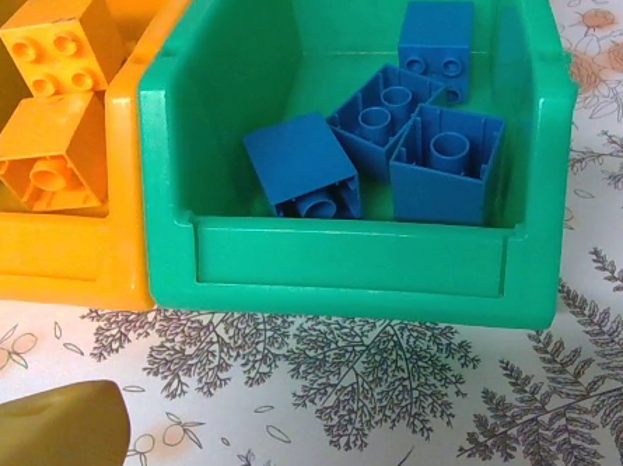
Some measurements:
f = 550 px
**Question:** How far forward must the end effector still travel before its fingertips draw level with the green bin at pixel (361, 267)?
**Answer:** 6.7 cm

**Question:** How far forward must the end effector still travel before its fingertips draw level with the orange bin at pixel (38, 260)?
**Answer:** 7.7 cm

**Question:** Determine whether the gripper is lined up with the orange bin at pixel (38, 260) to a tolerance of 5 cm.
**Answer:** nope

